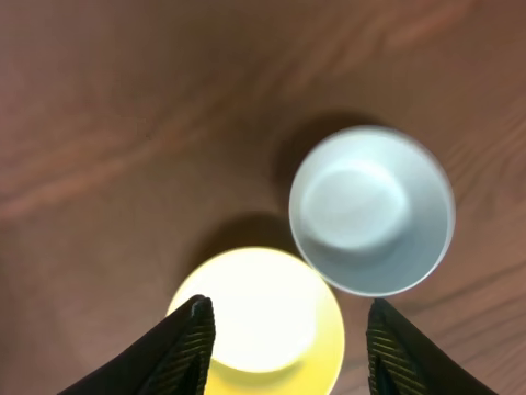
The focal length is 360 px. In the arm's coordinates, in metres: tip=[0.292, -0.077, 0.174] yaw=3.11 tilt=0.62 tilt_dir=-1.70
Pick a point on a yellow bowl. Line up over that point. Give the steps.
Yellow bowl: at (302, 373)
Where the gripper would land: (269, 285)
Error right in the image ~ 0.026 m
Error up in the image ~ -0.063 m
Image right, in the arm's axes = (cos(yaw), sin(yaw)) = (cos(3.11), sin(3.11)) = (-1.000, 0.032)
Image up, in the arm's axes = (-sin(yaw), cos(yaw)) = (-0.032, -1.000)
Move = error right * image right + error up * image up = 0.026 * (-1.000, 0.032) + (-0.063) * (-0.032, -1.000) = (-0.024, 0.064) m
New position = tip + move = (0.292, -0.077) + (-0.024, 0.064) = (0.268, -0.013) m
Distance to move = sqrt((-0.024)**2 + 0.064**2) = 0.068 m
Lined up before moving (within 0.02 m)? 0.068 >= 0.02, so no
